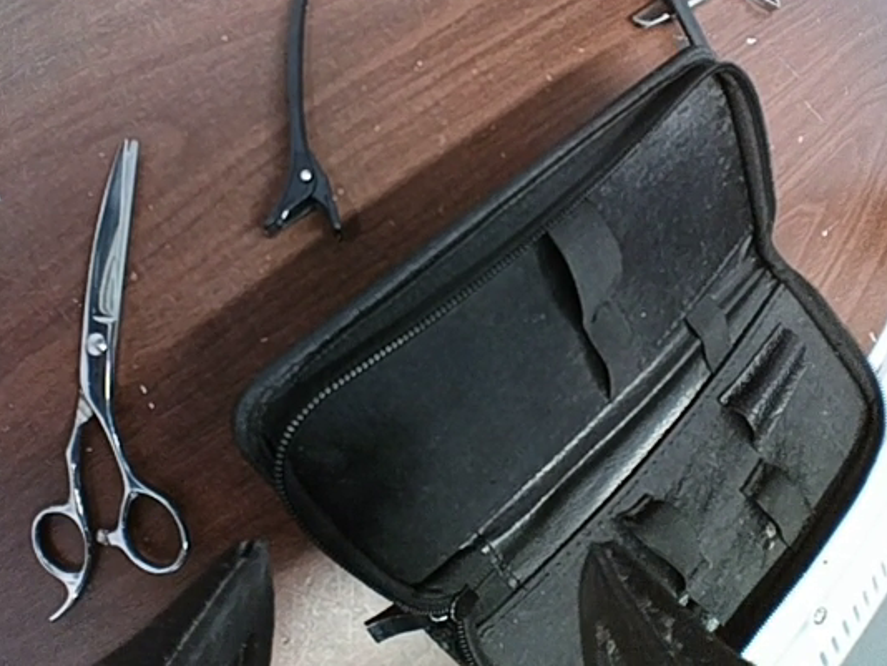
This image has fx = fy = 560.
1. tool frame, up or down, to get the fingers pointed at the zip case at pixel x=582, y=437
Down.
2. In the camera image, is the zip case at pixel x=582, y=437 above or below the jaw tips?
Above.
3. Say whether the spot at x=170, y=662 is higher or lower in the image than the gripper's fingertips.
Lower.
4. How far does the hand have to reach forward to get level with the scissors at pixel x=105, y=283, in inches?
~3.4 inches.
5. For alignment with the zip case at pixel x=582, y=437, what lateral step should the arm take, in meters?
Right: 0.054 meters.
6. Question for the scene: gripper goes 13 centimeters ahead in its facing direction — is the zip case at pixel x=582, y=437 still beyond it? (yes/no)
No.
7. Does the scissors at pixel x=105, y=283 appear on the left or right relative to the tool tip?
Left.
